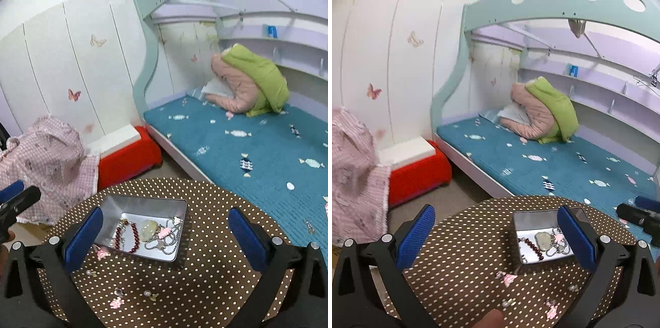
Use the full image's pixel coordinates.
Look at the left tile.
the depth at the spot at pixel <94, 134>? 1364 mm
the depth at the spot at pixel <147, 131>? 1472 mm
the depth at the tin at <140, 224>? 276 mm
the depth at the spot at pixel <151, 236>? 248 mm
the depth at the spot at pixel <201, 198>? 292 mm
the depth at the spot at pixel <152, 33>? 1039 mm
Could you figure out which of the spot at pixel <279, 180> and the spot at pixel <209, 96> is farther away? the spot at pixel <209, 96>
